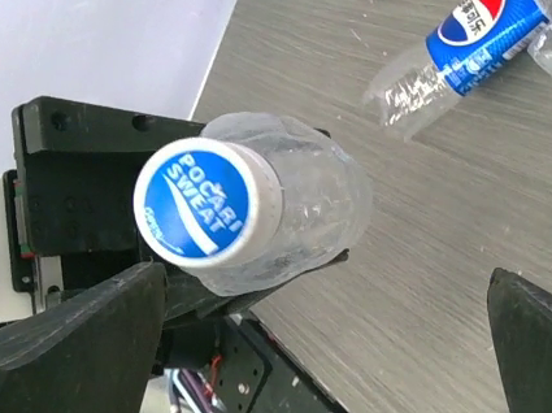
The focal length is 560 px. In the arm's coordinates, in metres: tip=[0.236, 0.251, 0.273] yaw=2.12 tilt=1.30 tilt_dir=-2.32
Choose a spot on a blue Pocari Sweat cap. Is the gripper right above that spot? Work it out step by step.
Blue Pocari Sweat cap: pixel (208, 200)
Where the gripper would land: (322, 280)
Gap right in the picture ~ 0.005 m, after correcting for the viewing angle (in raw pixels, the point is left of the landing spot)
Gap up in the picture ~ 0.011 m
Picture right, in the arm's axes = (cos(yaw), sin(yaw)) = (cos(2.12), sin(2.12)) = (-0.522, 0.853)
Picture up, in the arm's axes = (-sin(yaw), cos(yaw)) = (-0.853, -0.522)
Move = gap right * picture right + gap up * picture up = 0.005 * (-0.522, 0.853) + 0.011 * (-0.853, -0.522) = (-0.012, -0.001) m
Target = tip + move = (0.236, 0.251) + (-0.012, -0.001) = (0.224, 0.250) m
Length of the move = sqrt((-0.012)**2 + (-0.001)**2) = 0.012 m
Lined up (within 0.02 m)? 0.012 < 0.02, so yes
